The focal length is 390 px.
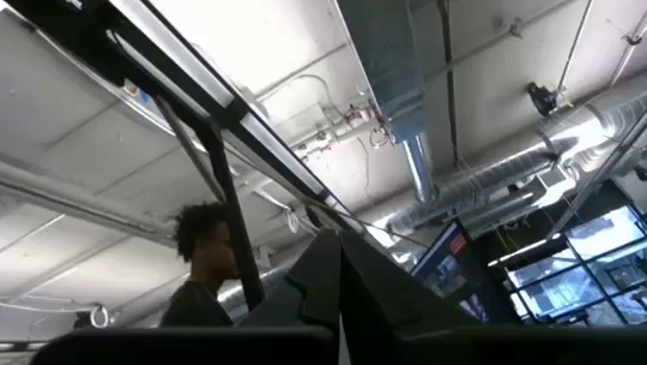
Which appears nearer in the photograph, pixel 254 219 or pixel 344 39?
pixel 344 39

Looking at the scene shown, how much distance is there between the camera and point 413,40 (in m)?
2.515

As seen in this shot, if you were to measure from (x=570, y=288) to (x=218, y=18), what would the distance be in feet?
19.773

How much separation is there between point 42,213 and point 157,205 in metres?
0.881

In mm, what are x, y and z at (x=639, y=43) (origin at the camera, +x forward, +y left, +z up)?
(3855, -3020, 1328)

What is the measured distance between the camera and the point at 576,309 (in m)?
5.718

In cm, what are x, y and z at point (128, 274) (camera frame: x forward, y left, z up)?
(422.8, 216.7, -101.8)

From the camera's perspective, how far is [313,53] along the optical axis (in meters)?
2.685

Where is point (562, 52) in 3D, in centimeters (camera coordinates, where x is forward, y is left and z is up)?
(372.7, -223.1, 121.8)

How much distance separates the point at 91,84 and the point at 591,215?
6.489 m

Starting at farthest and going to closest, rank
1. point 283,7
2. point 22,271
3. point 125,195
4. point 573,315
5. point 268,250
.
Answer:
point 573,315
point 268,250
point 22,271
point 125,195
point 283,7

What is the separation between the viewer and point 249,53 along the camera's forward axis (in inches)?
98.61

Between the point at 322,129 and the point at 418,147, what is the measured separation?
97.7 centimetres

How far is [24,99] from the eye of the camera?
2193 mm

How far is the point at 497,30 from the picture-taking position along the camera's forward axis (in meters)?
3.246

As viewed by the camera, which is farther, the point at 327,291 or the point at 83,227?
the point at 83,227

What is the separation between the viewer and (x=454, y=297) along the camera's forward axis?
1332 mm

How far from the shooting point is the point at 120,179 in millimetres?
3032

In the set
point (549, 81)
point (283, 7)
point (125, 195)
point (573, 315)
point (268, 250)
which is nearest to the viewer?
point (283, 7)

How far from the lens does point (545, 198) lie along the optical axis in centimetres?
530.0

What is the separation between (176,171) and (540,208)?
207.84 inches

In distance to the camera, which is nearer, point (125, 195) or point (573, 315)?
point (125, 195)

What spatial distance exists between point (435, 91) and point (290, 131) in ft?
4.664
